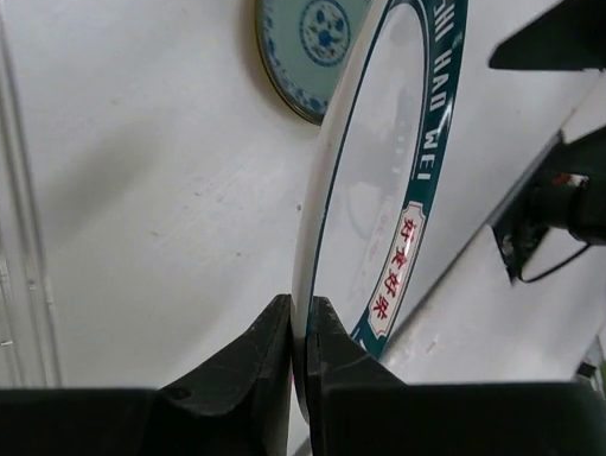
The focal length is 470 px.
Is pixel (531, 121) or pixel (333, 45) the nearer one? I'd say pixel (333, 45).
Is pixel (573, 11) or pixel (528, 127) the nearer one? I'd say pixel (573, 11).
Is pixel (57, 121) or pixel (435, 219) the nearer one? I'd say pixel (57, 121).
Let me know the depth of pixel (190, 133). 34.4 centimeters, roughly.
